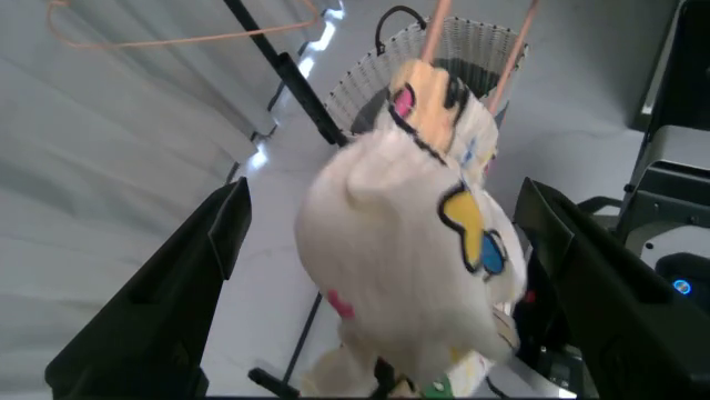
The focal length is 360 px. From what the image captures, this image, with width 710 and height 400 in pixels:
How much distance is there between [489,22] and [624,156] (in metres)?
0.727

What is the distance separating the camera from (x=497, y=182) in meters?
1.196

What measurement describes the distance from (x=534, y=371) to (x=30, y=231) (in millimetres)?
1269

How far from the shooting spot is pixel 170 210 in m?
1.290

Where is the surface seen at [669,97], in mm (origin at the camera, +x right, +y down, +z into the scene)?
(411, -135, 464)

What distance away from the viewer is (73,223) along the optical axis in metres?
1.010

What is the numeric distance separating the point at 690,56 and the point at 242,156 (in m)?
1.335

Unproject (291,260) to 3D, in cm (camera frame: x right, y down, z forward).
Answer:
(-22.5, 21.6, 131.0)

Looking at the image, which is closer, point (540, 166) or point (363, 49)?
point (540, 166)

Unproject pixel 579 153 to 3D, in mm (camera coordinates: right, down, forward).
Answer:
(733, -153, 1157)

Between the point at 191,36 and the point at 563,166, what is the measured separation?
1.243 m

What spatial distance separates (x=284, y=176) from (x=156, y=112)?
0.509 metres

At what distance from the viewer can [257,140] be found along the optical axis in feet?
4.888

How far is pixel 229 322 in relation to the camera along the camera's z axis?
1299 mm

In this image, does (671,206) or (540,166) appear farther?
(540,166)

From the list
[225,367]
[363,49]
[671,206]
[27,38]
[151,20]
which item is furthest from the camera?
[363,49]

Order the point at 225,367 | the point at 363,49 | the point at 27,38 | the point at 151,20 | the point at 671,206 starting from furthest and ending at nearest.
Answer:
the point at 363,49, the point at 225,367, the point at 151,20, the point at 27,38, the point at 671,206

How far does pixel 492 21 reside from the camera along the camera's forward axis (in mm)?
1450

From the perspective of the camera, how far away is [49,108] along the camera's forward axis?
849mm

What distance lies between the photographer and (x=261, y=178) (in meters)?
1.481

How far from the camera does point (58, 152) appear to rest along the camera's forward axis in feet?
2.970

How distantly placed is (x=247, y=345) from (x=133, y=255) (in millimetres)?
507

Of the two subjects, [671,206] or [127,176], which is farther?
[127,176]
